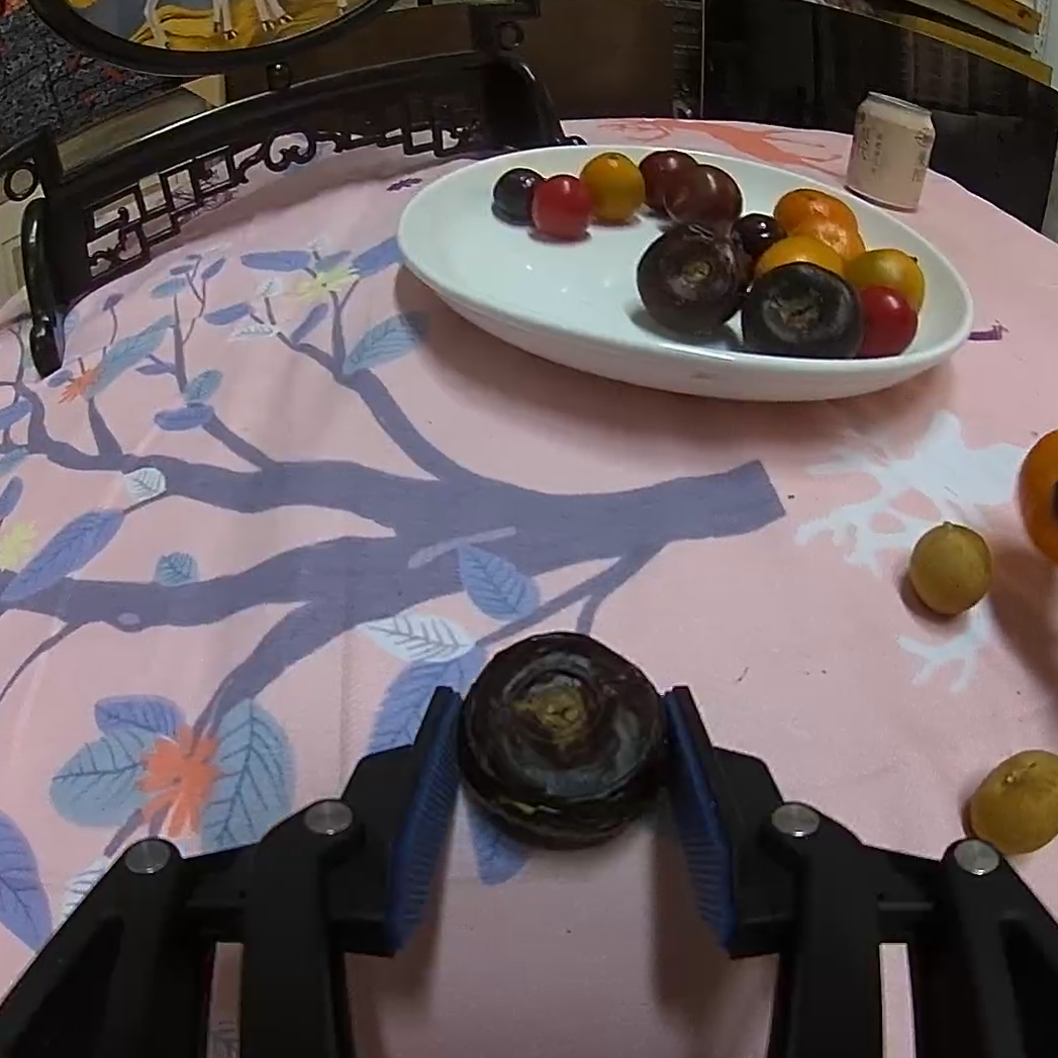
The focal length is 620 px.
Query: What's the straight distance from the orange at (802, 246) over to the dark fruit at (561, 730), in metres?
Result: ~0.208 m.
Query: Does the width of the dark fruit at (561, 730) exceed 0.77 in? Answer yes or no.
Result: Yes.
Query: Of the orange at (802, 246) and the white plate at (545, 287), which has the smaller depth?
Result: The orange.
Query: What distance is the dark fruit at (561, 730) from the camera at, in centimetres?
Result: ~10.5 cm.
